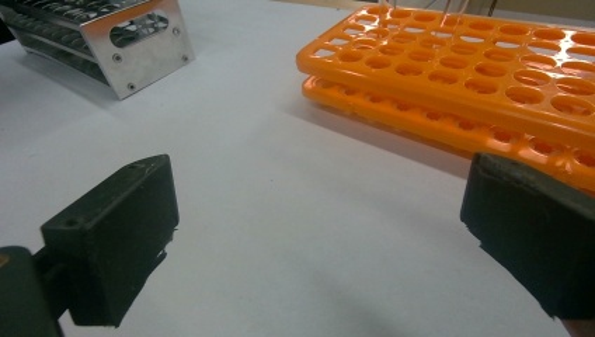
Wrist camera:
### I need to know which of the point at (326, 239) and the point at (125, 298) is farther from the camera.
The point at (326, 239).

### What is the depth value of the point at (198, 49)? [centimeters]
About 38.0 cm.

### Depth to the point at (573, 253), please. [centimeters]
About 6.1 cm.

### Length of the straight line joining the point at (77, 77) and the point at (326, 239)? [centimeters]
About 35.7 cm.

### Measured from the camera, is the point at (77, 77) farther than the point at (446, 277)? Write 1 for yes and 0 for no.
1

